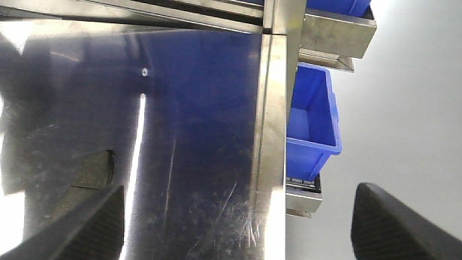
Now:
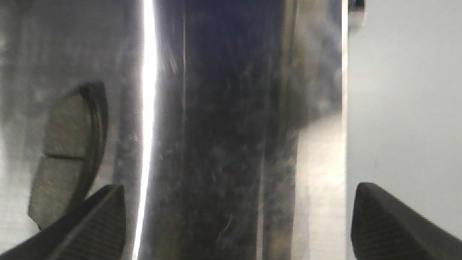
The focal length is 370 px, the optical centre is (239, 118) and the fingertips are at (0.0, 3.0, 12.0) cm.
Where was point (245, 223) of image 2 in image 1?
[209, 243]
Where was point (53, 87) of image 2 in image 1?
[86, 151]
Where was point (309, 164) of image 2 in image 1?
[260, 205]
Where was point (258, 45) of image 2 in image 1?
[230, 136]
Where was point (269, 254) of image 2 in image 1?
out of view
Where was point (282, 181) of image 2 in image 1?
[239, 215]
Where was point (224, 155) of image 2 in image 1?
[200, 197]
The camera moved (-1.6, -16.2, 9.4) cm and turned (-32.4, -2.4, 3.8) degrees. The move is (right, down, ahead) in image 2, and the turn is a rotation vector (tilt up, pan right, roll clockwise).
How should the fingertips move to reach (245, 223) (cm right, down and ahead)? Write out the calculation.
Match in image 1: (209, 243)
Lens distortion: small
With the camera's turn undone = (209, 243) rotated by (32.4, 2.4, -3.8) degrees = (227, 29)
Parallax in y = 29 − 223 = -194 px
Pixels from centre = 29 − 118 = -89 px
Depth = (focal length × move down − pixels from centre × move ahead) ÷ parallax = (370 × (-16.2) − (-89) × 9.4) ÷ (-194) = (-5994 − (-836.6)) ÷ (-194) = -5157.4 ÷ (-194) = 26.6 cm
Right of the camera = (x − centre x) × depth ÷ focal length = (245 − 239) × 26.6 ÷ 370 = 0.4 cm
Down from the camera = (y − centre y) × depth ÷ focal length = (223 − 118) × 26.6 ÷ 370 = 7.5 cm
Offset = (right, down, depth) − fingertips = (0.4, 7.5, 26.6) − (0.0, 3.0, 12.0) = (0.4, 4.5, 14.6) cm
Would closing now pinch that exact spot? no
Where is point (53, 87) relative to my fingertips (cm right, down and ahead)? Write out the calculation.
Match in image 1: (86, 151)
Lens distortion: small
With the camera's turn undone = (86, 151) rotated by (32.4, 2.4, -3.8) degrees = (84, -60)
Parallax in y = -60 − 87 = -147 px
Pixels from centre = -60 − 118 = -178 px
Depth = (focal length × move down − pixels from centre × move ahead) ÷ parallax = (370 × (-16.2) − (-178) × 9.4) ÷ (-147) = (-5994 − (-1673.2)) ÷ (-147) = -4320.8 ÷ (-147) = 29.4 cm
Right of the camera ≈ -14.6 cm
Down from the camera ≈ -2.4 cm
Offset = (right, down, depth) − fingertips = (-14.6, -2.4, 29.4) − (0.0, 3.0, 12.0) = (-14.6, -5.4, 17.4) cm
Would closing now pinch that exact spot? no
